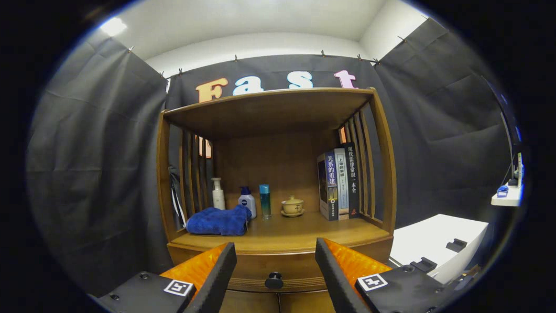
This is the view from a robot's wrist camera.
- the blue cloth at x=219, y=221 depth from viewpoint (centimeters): 41.2
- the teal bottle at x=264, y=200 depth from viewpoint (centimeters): 60.4
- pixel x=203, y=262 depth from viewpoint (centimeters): 9.3
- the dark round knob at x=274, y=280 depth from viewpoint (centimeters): 27.2
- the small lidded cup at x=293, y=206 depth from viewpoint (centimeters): 58.5
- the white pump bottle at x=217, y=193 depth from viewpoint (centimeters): 60.8
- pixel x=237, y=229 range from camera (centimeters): 40.6
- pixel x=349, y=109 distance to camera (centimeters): 47.9
